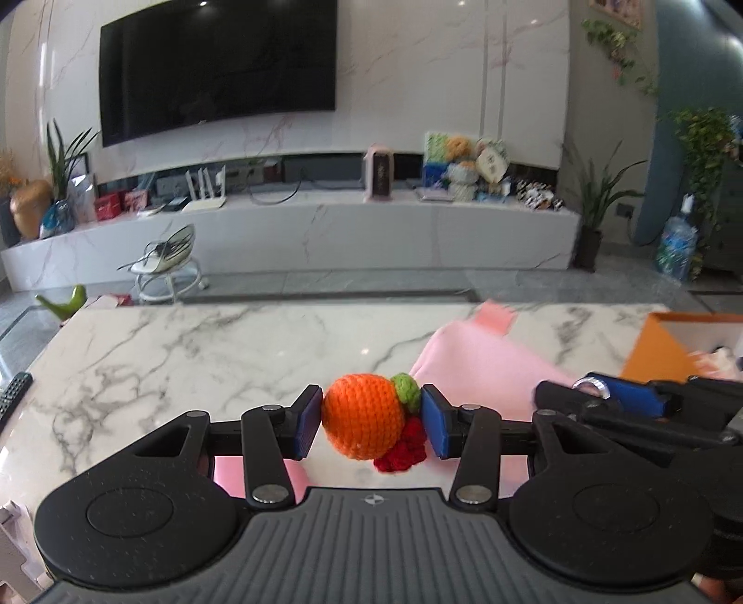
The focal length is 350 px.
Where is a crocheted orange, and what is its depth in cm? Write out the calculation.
Location: (362, 410)
Edge pixels: (322, 416), (404, 416)
Size in pixels = 404 - 322 = 82 px
Real size ≈ 3.3 cm
Depth = focal length * real size / size in pixels = 350 * 3.3 / 82 = 14.1 cm
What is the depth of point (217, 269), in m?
1.486
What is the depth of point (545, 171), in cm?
161.3
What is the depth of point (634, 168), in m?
1.605
